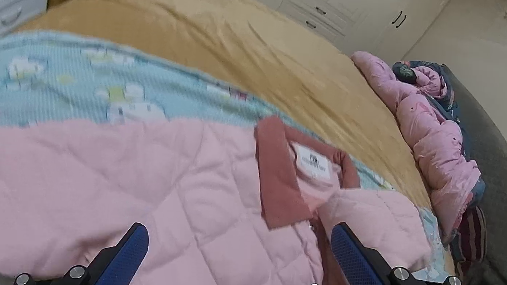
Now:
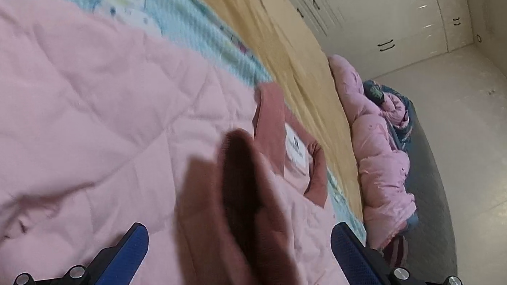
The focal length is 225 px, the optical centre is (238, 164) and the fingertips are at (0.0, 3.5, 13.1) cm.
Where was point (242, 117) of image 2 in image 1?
[242, 157]
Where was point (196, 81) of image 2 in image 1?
[193, 144]
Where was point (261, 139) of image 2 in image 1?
[264, 170]
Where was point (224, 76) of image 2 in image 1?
[220, 129]
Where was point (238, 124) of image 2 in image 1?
[240, 163]
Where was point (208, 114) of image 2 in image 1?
[208, 165]
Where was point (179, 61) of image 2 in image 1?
[174, 135]
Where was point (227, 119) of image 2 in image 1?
[228, 163]
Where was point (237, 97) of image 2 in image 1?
[233, 142]
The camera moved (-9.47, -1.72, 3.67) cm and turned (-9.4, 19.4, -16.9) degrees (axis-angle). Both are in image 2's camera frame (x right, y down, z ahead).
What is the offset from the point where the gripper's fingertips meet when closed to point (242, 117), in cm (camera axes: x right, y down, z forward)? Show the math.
In image 1: (242, 157)
Lens distortion: small
Corrected for the turn = (242, 157) rotated by (9.4, -19.4, 16.9) degrees = (171, 108)
Parallax in x = 171 − 242 = -71 px
Pixels from centre = 171 − 238 = -67 px
Depth = (focal length × move right − pixels from centre × move ahead) ÷ parallax = (225 × (-9.47) − (-67) × 3.67) ÷ (-71) = (-2130.75 − (-245.89)) ÷ (-71) = -1884.86 ÷ (-71) = 26.5 cm
Right of the camera ≈ 0.5 cm
Down from the camera ≈ -5.7 cm
From the fingertips = (right, down, depth) − fingertips = (0.5, -5.7, 26.5) − (0.0, 3.5, 13.1) = (0.5, -9.2, 13.4) cm
Between the fingers? no
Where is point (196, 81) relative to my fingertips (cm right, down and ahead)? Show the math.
In image 1: (193, 144)
Lens distortion: small
Corrected for the turn = (193, 144) rotated by (9.4, -19.4, 16.9) degrees = (118, 74)
Parallax in x = 118 − 196 = -78 px
Pixels from centre = 118 − 238 = -120 px
Depth = (focal length × move right − pixels from centre × move ahead) ÷ parallax = (225 × (-9.47) − (-120) × 3.67) ÷ (-78) = (-2130.75 − (-440.4)) ÷ (-78) = -1690.35 ÷ (-78) = 21.7 cm
Right of the camera ≈ -4.2 cm
Down from the camera ≈ -8.5 cm
From the fingertips = (right, down, depth) − fingertips = (-4.2, -8.5, 21.7) − (0.0, 3.5, 13.1) = (-4.2, -12.0, 8.6) cm
Between the fingers? no
